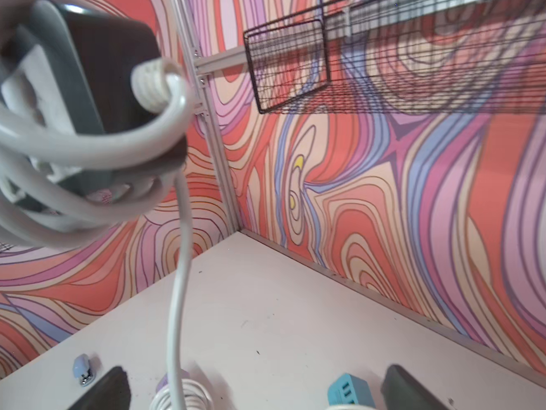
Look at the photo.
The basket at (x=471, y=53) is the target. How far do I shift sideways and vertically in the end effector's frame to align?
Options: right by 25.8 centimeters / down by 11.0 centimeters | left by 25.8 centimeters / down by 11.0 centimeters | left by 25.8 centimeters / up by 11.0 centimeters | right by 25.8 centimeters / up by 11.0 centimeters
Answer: right by 25.8 centimeters / up by 11.0 centimeters
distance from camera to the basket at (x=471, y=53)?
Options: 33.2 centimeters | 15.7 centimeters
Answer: 33.2 centimeters
